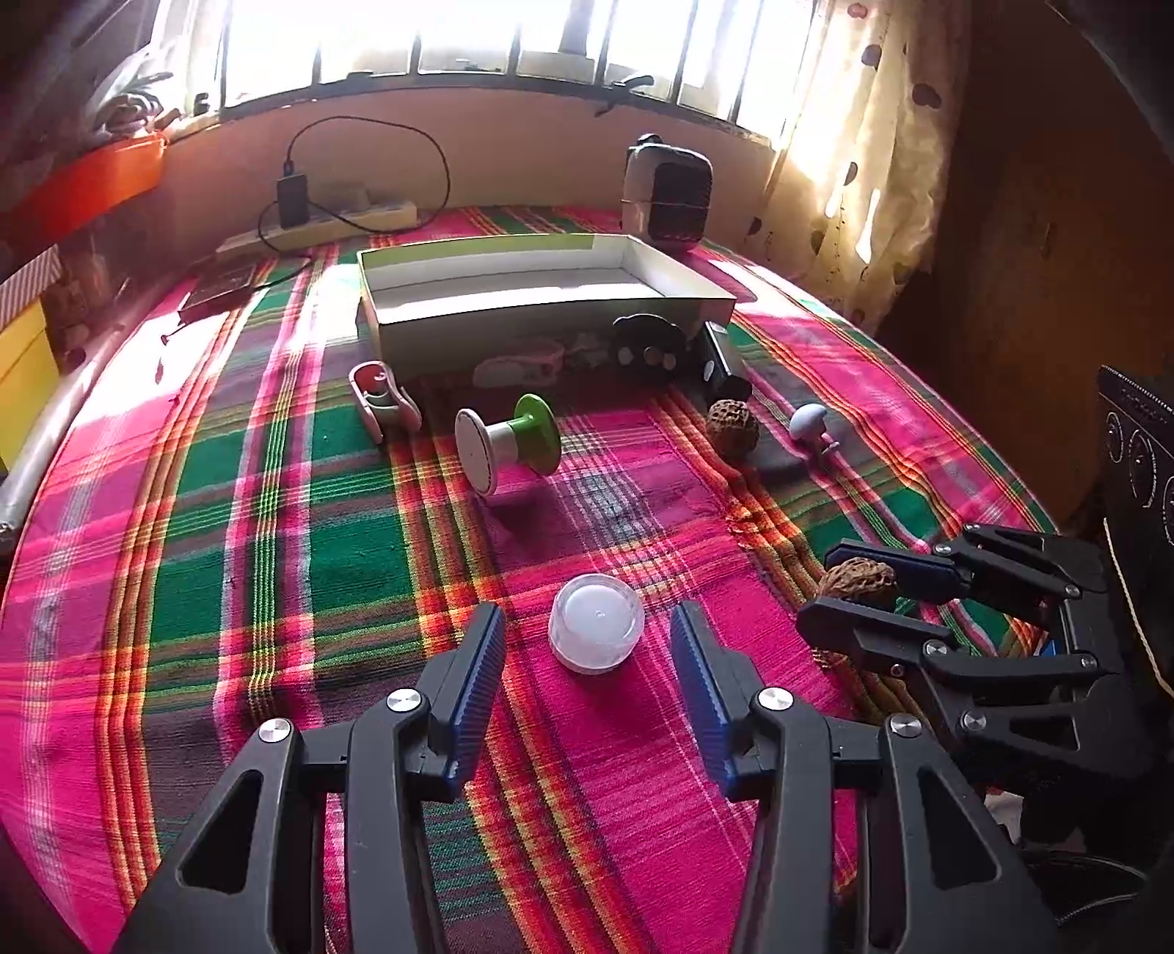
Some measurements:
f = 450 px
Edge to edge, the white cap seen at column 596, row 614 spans 1 in.
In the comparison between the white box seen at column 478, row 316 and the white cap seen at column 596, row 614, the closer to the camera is the white cap.
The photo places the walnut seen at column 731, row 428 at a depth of 8 in.
